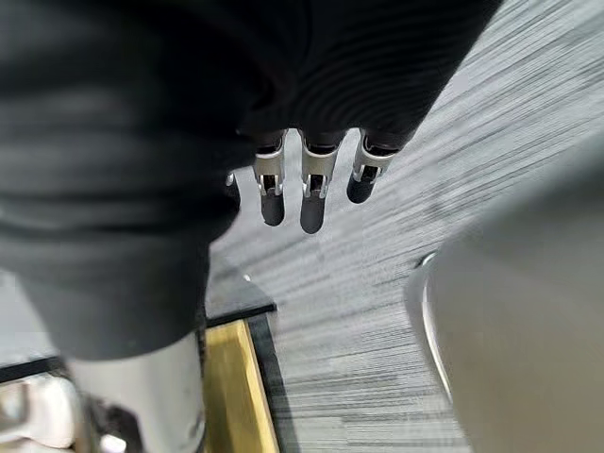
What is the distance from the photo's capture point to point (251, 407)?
64.6 centimetres

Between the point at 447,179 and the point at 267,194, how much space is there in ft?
1.538

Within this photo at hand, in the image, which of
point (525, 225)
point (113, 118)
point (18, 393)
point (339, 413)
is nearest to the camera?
point (113, 118)

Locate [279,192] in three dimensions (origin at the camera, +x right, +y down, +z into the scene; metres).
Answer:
(-0.008, -0.026, 0.161)

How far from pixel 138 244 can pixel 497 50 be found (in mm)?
650

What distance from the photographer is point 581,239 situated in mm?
126

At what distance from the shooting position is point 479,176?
48.7 centimetres

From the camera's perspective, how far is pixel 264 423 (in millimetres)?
635

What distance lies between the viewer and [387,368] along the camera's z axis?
22.66 inches

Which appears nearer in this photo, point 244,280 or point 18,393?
point 18,393

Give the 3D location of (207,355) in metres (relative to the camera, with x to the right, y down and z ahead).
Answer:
(-0.217, 0.291, 0.709)

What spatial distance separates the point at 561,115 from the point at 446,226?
0.229 metres

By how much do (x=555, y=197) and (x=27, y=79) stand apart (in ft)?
0.544

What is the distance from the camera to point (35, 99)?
35 millimetres

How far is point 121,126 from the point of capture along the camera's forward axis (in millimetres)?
39

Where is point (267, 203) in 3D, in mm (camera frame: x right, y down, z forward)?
(-15, -20, 164)

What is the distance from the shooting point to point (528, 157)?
0.450 metres

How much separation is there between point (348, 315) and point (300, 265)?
164 millimetres

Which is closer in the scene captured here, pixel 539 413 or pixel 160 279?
pixel 160 279

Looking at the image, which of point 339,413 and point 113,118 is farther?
point 339,413

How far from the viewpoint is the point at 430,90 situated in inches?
2.68

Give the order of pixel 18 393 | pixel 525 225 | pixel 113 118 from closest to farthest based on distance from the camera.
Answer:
pixel 113 118
pixel 525 225
pixel 18 393

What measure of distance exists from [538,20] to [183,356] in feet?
2.227
